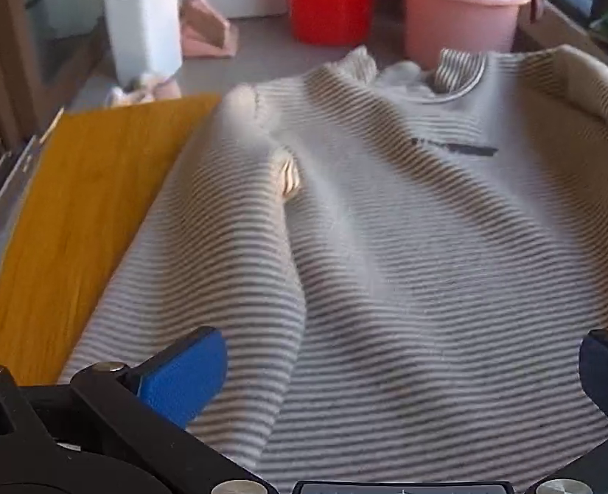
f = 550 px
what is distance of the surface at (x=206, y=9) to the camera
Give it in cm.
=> The depth is 165 cm.
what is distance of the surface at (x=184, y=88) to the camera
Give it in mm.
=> About 1524 mm from the camera.
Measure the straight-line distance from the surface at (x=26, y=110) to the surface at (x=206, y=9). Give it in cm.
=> ~74 cm
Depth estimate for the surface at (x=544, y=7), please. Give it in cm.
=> 150 cm from the camera.
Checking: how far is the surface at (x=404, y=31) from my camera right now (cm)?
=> It's 161 cm away.
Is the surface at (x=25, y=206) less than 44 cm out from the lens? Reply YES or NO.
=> YES
